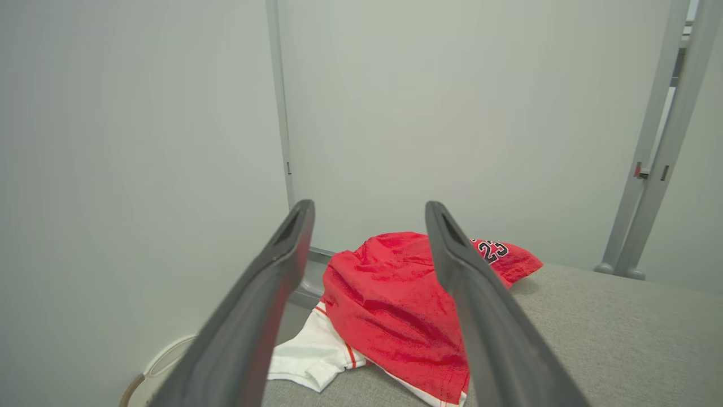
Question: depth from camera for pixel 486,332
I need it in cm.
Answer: ~6.1 centimeters

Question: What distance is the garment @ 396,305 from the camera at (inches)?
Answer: ~11.4 inches

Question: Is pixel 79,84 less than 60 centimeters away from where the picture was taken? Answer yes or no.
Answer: yes

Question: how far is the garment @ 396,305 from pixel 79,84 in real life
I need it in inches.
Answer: ~20.3 inches

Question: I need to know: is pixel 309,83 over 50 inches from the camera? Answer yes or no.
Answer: no

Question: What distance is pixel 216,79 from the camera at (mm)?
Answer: ~537 millimeters

